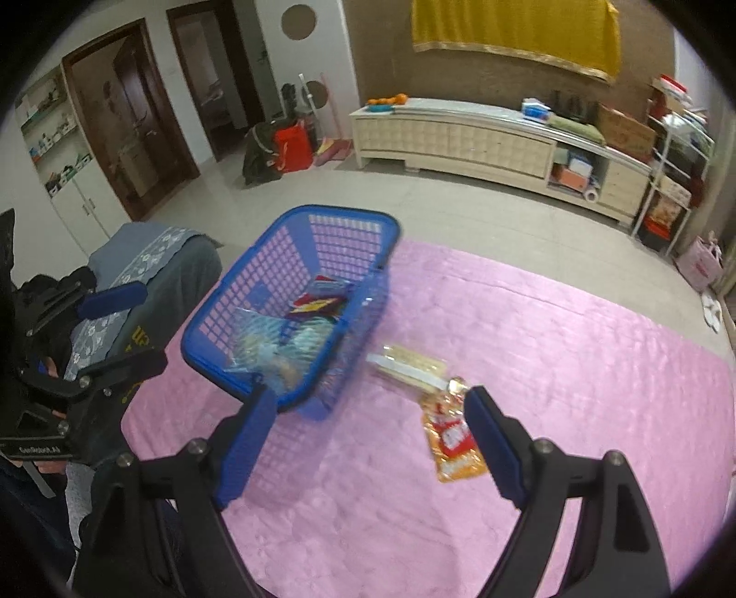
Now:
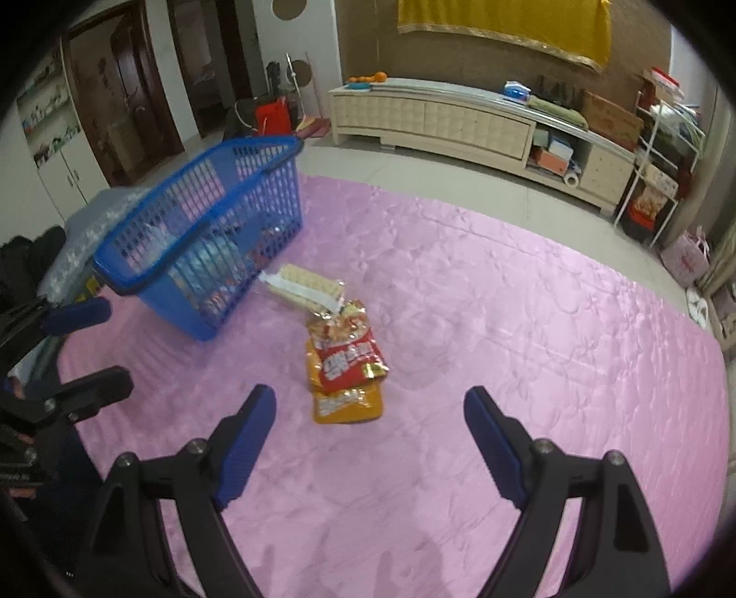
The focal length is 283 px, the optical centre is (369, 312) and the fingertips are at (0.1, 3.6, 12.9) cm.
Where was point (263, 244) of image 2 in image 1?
[366, 326]
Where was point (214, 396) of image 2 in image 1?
[343, 472]
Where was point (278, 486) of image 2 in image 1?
[412, 534]
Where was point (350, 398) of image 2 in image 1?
[467, 461]
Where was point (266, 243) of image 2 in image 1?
[367, 324]
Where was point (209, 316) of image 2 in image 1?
[327, 401]
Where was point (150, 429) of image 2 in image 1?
[274, 505]
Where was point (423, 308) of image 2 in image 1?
[510, 379]
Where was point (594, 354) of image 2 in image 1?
[629, 399]
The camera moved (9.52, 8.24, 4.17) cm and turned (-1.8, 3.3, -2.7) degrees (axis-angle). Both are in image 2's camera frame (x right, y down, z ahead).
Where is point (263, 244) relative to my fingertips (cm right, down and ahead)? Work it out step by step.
Match in image 1: (366, 326)
Lens distortion: too large to triangulate
Depth: about 29.7 cm
Right of the camera: about -11.9 cm
Down from the camera: about -7.6 cm
From the fingertips = (right, down, depth) - fingertips = (-11.9, -7.6, 29.7) - (0.1, 3.6, 12.9) = (-12.0, -11.2, 16.8) cm
Between the fingers? no
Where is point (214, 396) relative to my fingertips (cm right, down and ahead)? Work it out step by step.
Match in image 1: (343, 472)
Lens distortion: too large to triangulate
Depth: about 23.3 cm
Right of the camera: about -14.9 cm
Down from the camera: about 8.1 cm
From the fingertips = (right, down, depth) - fingertips = (-14.9, 8.1, 23.3) - (0.1, 3.6, 12.9) = (-15.0, 4.5, 10.4) cm
Between the fingers? no
